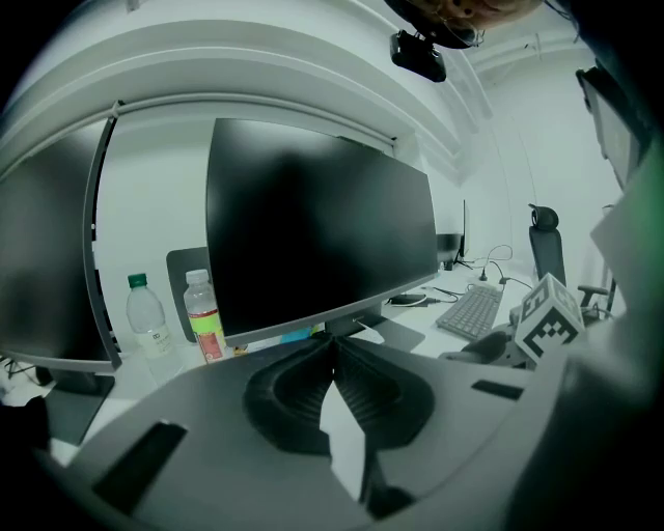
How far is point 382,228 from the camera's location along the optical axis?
28.9cm

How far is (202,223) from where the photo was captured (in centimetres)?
48.7

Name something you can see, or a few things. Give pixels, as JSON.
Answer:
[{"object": "green-capped bottle", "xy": [147, 315]}]

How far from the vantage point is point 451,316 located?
349 millimetres

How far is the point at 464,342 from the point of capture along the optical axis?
0.882ft

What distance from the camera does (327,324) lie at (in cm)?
32.0

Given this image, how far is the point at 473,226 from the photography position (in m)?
1.413

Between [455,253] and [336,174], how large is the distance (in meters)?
1.359

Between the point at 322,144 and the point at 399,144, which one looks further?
the point at 399,144

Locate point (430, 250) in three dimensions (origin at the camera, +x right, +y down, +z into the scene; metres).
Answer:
(0.269, -0.036, 0.393)

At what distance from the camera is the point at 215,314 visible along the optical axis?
231mm

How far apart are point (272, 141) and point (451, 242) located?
1.332 m

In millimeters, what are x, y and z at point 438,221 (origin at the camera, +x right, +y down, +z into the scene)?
(819, -327, 1065)

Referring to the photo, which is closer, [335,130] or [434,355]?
[434,355]

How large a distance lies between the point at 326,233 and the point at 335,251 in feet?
0.101

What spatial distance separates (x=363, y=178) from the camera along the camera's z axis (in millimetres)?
263

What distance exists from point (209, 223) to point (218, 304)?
0.096 meters

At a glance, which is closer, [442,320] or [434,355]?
[434,355]
